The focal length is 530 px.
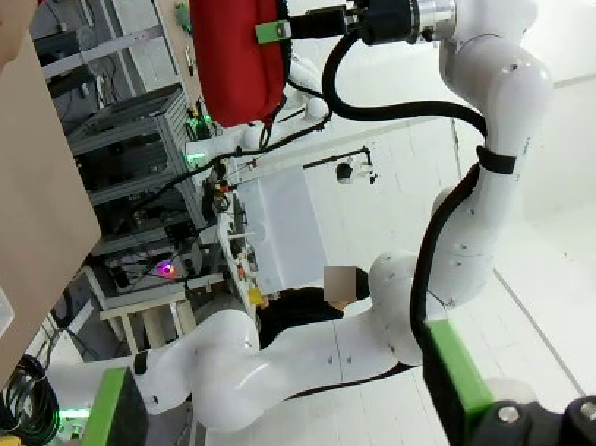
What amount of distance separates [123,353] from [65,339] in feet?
6.837

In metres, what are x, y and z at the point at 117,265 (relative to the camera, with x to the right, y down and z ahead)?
(-0.992, 0.240, 2.828)

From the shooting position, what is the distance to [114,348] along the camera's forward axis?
9.270ft

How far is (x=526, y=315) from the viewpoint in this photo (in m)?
3.484

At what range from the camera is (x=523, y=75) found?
536mm

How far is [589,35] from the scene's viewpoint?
12.101 ft

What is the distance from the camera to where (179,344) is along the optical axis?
897 millimetres

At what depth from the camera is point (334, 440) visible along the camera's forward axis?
311.8 centimetres

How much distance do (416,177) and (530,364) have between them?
1.811m

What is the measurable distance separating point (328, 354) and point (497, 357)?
2.823 meters

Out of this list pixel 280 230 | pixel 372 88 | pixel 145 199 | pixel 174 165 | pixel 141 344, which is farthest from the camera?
pixel 372 88

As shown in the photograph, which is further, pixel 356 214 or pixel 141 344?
pixel 356 214

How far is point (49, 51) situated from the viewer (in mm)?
2186

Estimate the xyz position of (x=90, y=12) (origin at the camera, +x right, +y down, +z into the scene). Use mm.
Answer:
(-1384, -1414, 3192)

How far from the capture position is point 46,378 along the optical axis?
2.760 feet

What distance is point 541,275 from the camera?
3801mm

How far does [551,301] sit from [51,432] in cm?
352.1

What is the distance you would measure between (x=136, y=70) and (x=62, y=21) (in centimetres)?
86.0

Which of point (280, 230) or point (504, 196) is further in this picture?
point (280, 230)

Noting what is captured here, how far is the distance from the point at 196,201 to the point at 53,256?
188.0 centimetres

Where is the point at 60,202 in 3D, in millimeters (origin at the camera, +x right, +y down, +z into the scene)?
(-416, -34, 874)

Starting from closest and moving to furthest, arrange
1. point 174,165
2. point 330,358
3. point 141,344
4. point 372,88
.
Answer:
1. point 330,358
2. point 174,165
3. point 141,344
4. point 372,88

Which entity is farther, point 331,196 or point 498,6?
point 331,196
